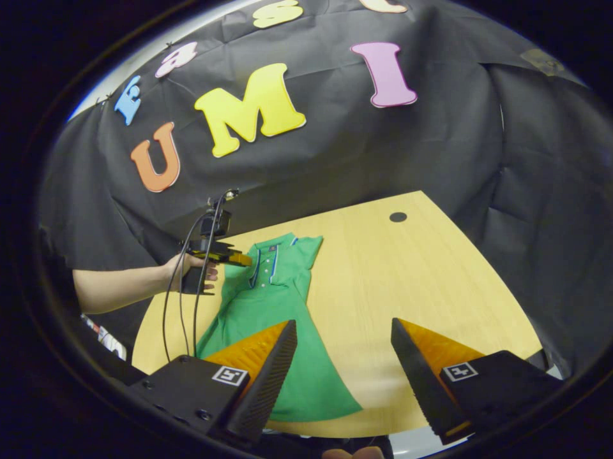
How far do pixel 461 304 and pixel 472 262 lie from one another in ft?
0.394

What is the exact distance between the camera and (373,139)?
1.818ft

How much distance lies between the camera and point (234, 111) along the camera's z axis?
1.756ft

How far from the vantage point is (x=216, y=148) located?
2.024 feet

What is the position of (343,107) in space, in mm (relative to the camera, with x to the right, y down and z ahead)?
(93, -415, 502)

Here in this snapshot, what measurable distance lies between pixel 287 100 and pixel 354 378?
0.775 meters

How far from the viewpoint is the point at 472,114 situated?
1.341ft

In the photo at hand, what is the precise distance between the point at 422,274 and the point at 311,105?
0.600m

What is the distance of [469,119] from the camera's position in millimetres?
426

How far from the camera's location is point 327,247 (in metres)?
0.558

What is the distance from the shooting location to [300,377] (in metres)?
0.258

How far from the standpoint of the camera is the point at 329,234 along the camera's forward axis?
0.613 m

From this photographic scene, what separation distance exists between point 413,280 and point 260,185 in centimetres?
58.3

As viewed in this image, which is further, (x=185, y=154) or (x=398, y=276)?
(x=185, y=154)

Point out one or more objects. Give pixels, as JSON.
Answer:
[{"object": "hem", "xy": [313, 395]}]

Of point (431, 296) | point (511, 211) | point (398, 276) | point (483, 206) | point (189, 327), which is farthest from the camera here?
point (483, 206)

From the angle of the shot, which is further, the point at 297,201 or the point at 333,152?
the point at 297,201

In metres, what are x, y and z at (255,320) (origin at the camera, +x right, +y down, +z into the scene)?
(-0.122, 0.227, 0.405)
